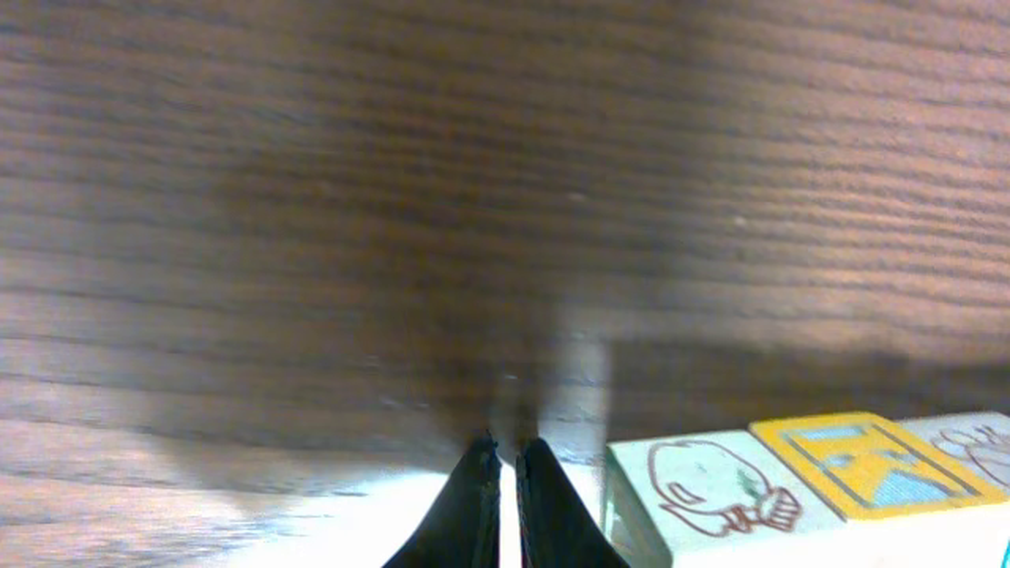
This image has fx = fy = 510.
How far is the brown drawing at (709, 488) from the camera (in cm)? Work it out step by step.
Physical span ≈ 2.4 cm
Edges: (651, 451), (772, 528)
Span in the image = √((772 - 651)² + (528 - 451)²) = 143 px
Depth = focal length × physical span / span in the image = 510 × 2.4 / 143 = 8.6 cm
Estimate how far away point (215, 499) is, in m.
0.093
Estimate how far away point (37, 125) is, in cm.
7.2
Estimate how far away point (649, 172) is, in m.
0.088
